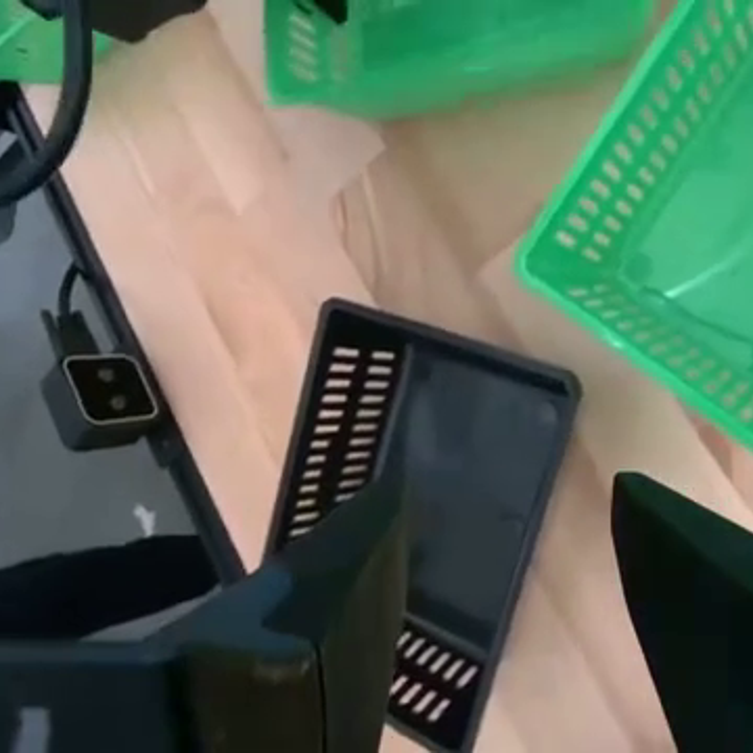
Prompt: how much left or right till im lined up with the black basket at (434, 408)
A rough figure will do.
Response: left: 21 millimeters

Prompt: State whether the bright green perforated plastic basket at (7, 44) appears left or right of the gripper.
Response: left

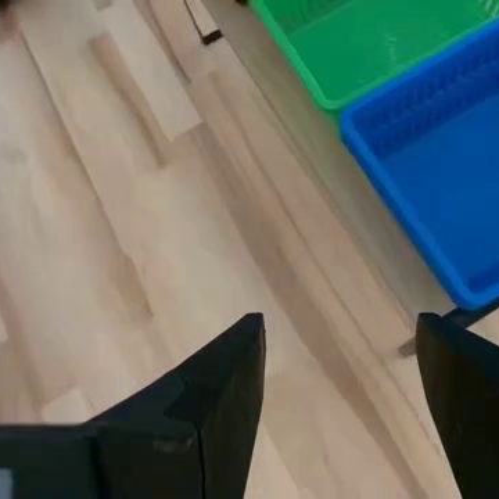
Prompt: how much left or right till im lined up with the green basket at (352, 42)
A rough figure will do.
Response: right: 22 millimeters

